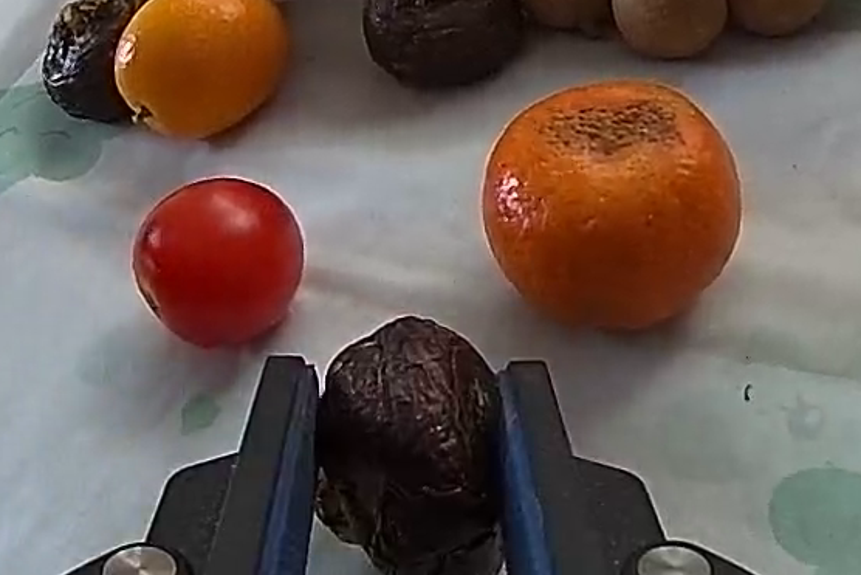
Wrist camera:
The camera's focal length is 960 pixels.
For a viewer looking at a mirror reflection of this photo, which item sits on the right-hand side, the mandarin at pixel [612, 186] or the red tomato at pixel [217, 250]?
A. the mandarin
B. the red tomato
B

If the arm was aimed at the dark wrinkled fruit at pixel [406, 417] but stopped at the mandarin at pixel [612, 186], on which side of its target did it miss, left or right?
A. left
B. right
B

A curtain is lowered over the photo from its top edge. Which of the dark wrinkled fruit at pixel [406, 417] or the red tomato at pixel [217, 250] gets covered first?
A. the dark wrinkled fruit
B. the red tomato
B

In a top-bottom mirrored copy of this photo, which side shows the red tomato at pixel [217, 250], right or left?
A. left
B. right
A

